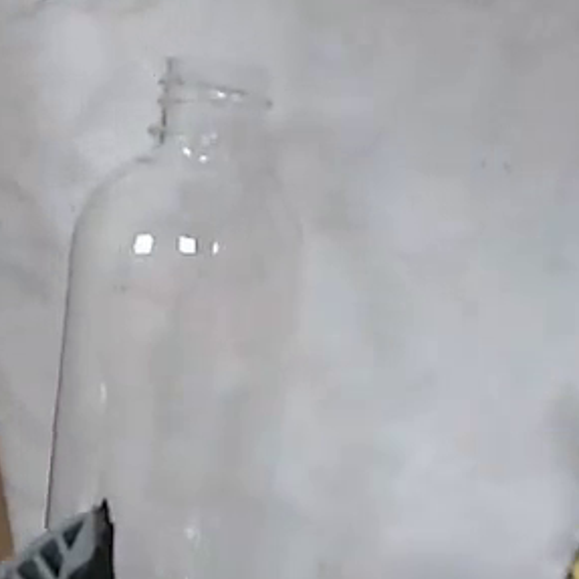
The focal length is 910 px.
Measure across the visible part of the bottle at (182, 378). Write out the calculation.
Actual span ~ 4.7 cm
Edge pixels: (62, 367), (281, 388)
Span in pixels = sqrt((281 - 62)**2 + (388 - 367)**2) = 220 px
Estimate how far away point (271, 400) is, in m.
0.180
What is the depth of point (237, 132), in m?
0.166
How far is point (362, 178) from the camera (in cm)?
16.2
